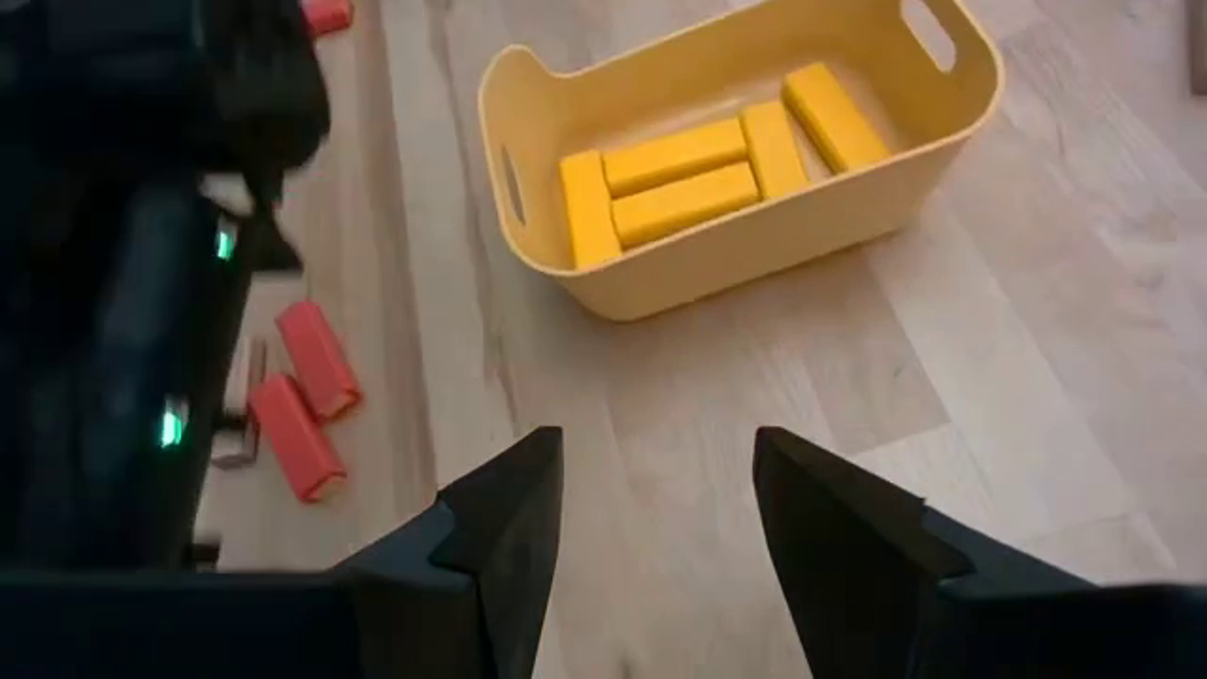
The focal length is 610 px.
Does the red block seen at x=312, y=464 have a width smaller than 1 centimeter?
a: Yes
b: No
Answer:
b
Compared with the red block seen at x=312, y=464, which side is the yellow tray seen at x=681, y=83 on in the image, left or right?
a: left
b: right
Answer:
b
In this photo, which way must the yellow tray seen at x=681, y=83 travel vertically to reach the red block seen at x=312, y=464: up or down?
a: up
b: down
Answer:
b
